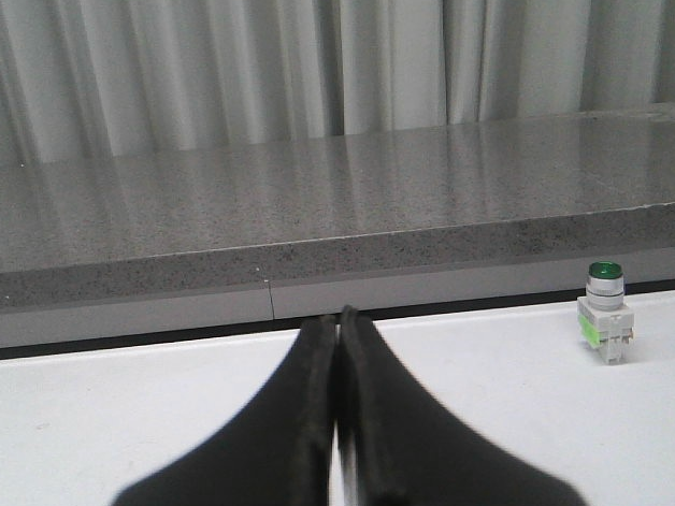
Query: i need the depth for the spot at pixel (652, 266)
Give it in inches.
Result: 21.4 in
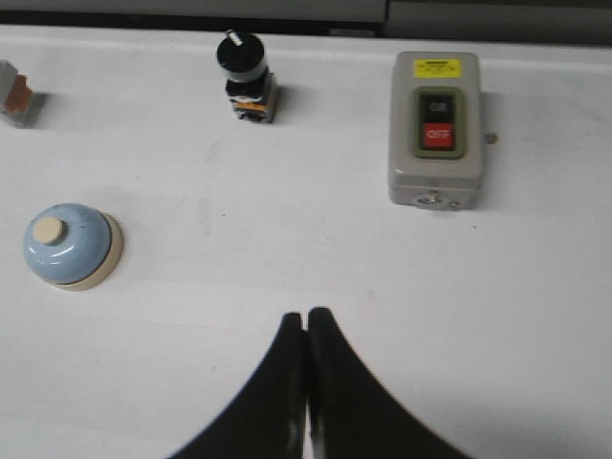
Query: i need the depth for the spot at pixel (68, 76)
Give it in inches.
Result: 16.5 in
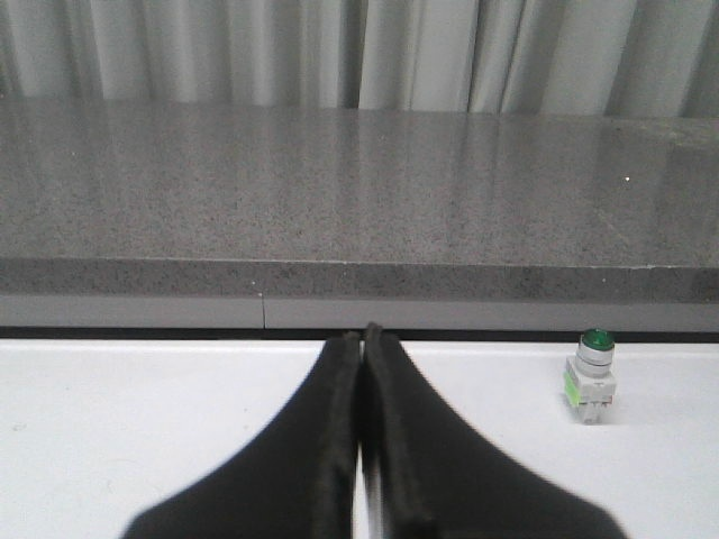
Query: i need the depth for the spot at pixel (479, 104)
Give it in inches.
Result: 43.1 in
